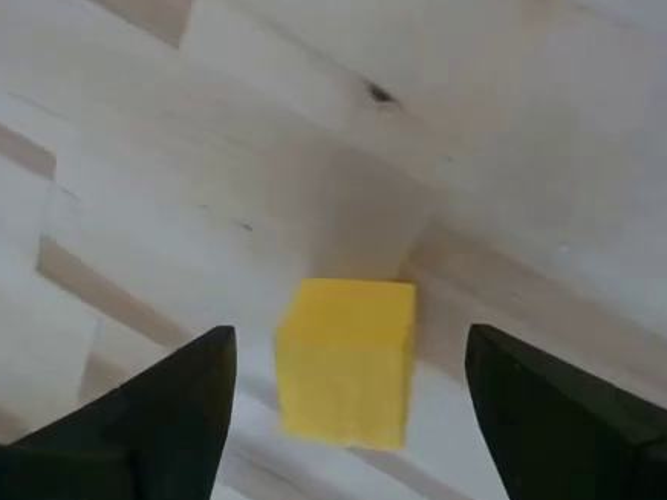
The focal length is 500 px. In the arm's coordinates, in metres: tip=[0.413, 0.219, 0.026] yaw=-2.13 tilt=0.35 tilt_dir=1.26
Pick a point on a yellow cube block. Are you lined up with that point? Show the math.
Yellow cube block: at (343, 343)
Spot straight below the gripper: (354, 347)
Error right in the image ≈ -0.002 m
Error up in the image ≈ 0.005 m
Image right, in the arm's axes = (cos(yaw), sin(yaw)) = (cos(-2.13), sin(-2.13)) = (-0.531, -0.848)
Image up, in the arm's axes = (-sin(yaw), cos(yaw)) = (0.848, -0.531)
Move = error right × image right + error up × image up = -0.002 × (-0.531, -0.848) + 0.005 × (0.848, -0.531) = (0.005, -0.001) m
Target = tip + move = (0.413, 0.219) + (0.005, -0.001) = (0.418, 0.218) m
Length of the move = √(0.005² + (-0.001)²) = 0.005 m
Lined up (within 0.02 m)? 0.005 < 0.02, so yes
